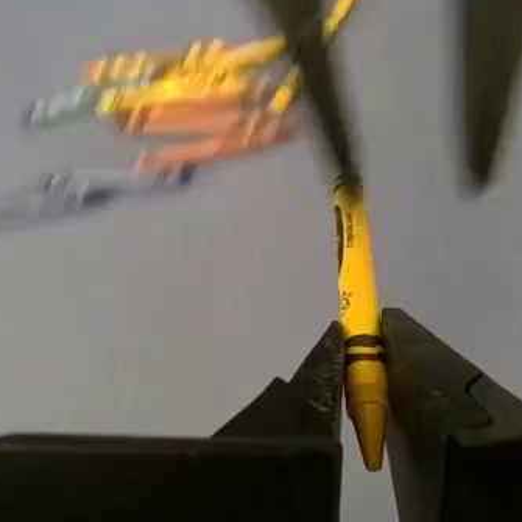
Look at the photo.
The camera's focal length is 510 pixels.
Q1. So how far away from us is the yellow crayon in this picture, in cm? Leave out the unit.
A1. 10.3

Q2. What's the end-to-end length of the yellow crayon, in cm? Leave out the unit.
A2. 6.0

